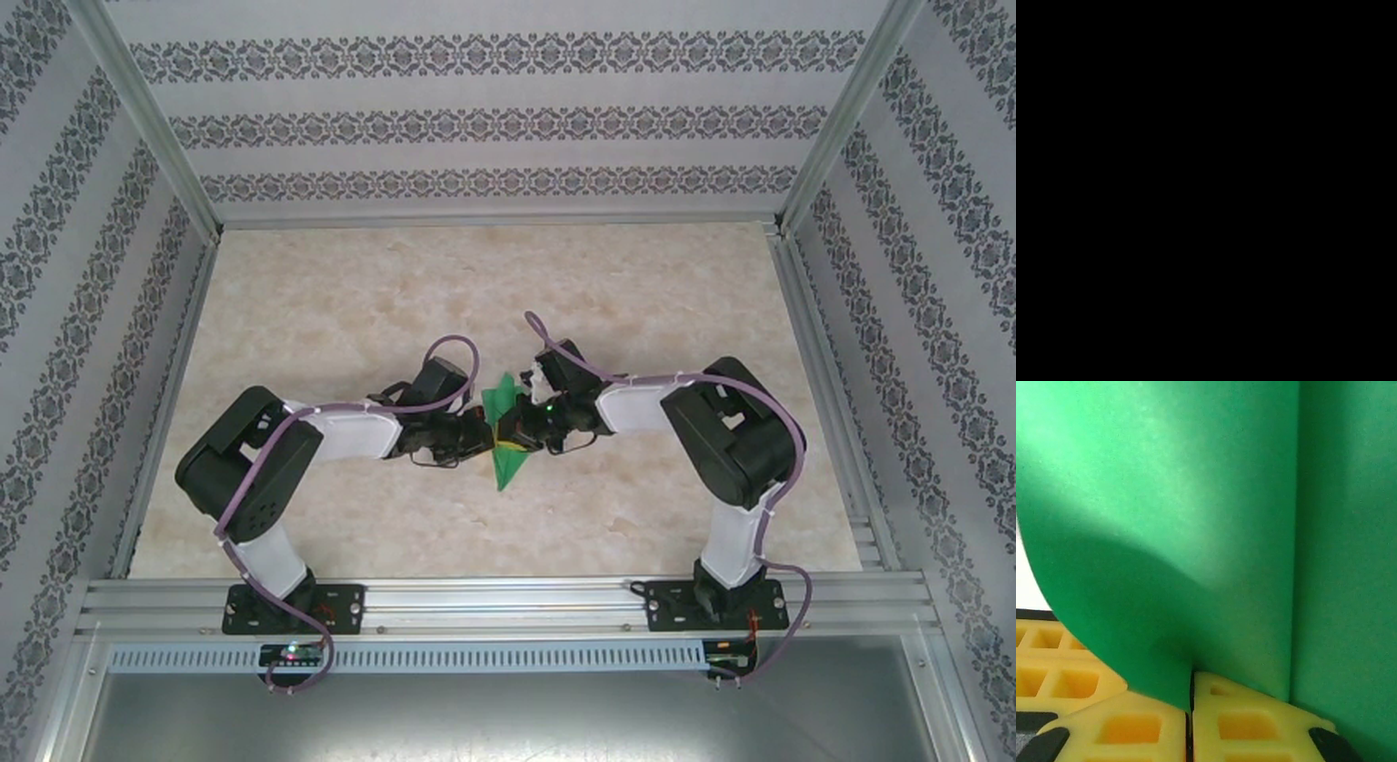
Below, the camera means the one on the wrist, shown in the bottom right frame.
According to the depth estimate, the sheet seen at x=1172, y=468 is 2.4 inches from the camera.
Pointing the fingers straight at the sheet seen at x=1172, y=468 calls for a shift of 0.1 inches to the left and 2.3 inches up.
